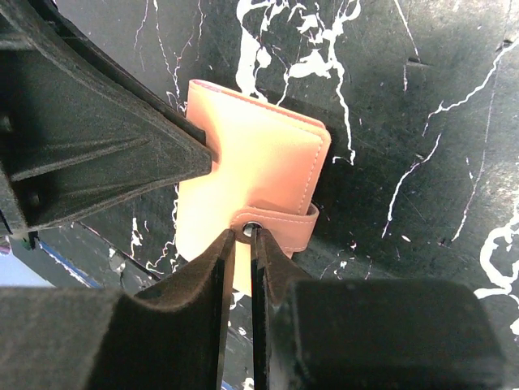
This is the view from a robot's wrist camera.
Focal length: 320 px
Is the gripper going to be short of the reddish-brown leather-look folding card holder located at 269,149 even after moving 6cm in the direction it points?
no
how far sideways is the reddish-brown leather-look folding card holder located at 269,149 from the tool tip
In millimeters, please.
I'd say 13mm right.
